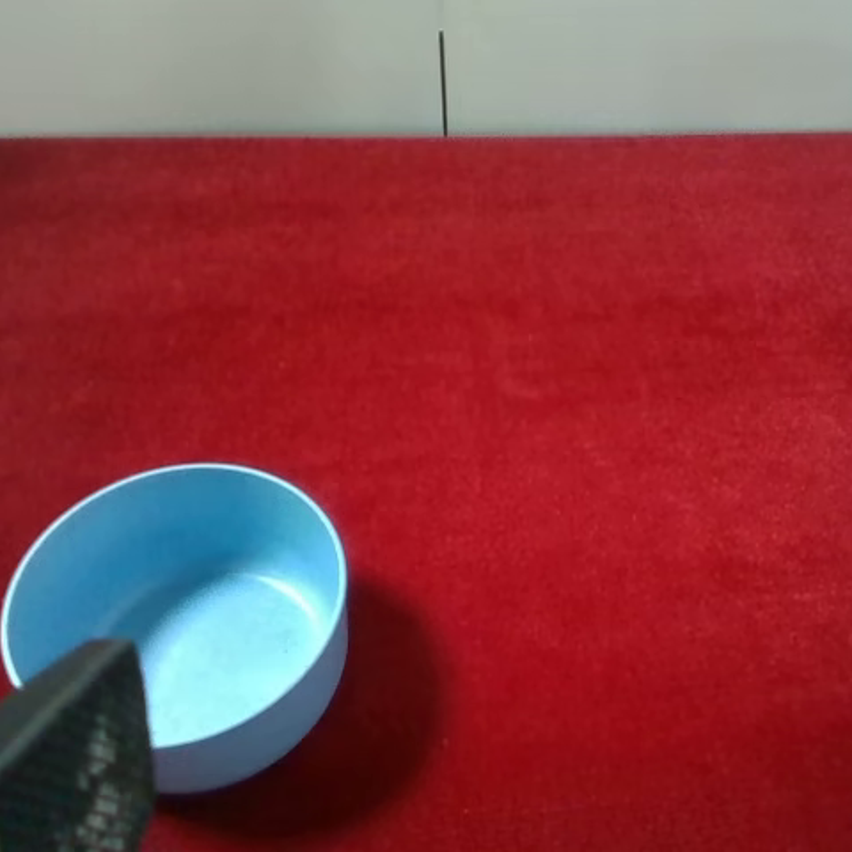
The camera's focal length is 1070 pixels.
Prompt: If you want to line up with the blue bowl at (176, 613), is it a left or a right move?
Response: left

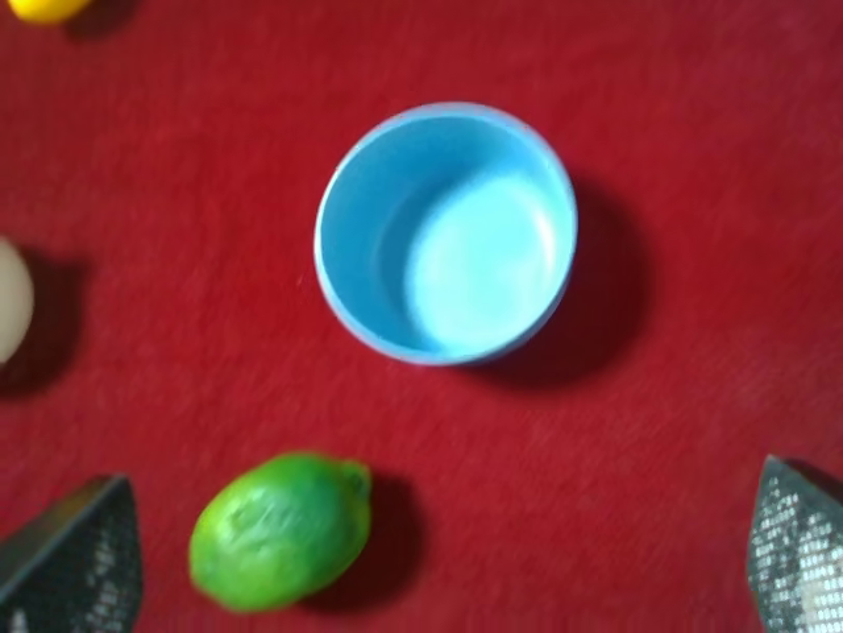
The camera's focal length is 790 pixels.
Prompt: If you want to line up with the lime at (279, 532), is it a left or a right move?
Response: left

